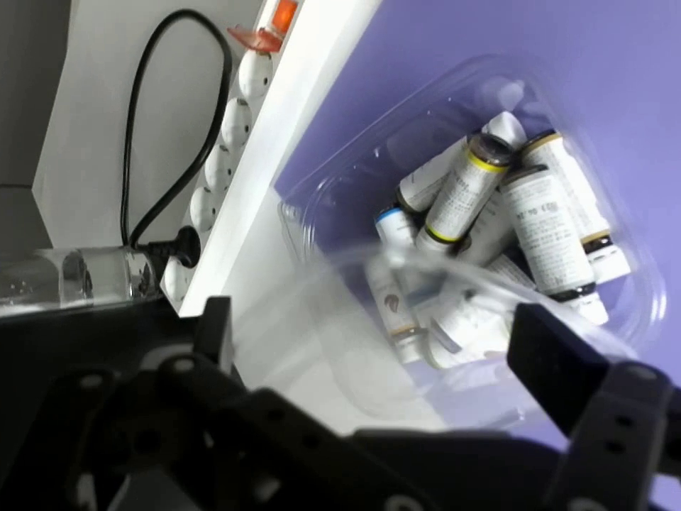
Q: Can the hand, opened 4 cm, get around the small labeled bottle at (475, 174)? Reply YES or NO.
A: YES
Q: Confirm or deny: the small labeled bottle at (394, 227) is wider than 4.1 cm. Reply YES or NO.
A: NO
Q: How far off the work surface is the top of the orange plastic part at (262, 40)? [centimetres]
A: Roughly 3.8 cm
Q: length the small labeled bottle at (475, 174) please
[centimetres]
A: Roughly 6.6 cm
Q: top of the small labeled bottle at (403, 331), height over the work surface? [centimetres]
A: Roughly 2.3 cm
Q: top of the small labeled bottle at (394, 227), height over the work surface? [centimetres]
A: Roughly 2.6 cm
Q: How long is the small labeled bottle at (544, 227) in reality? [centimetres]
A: Roughly 7.1 cm
